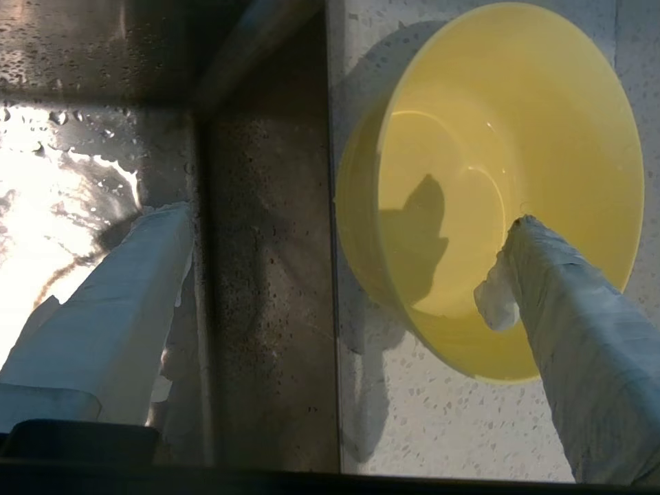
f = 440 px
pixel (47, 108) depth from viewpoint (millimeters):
313
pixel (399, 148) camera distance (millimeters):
190
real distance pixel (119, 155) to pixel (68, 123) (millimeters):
42
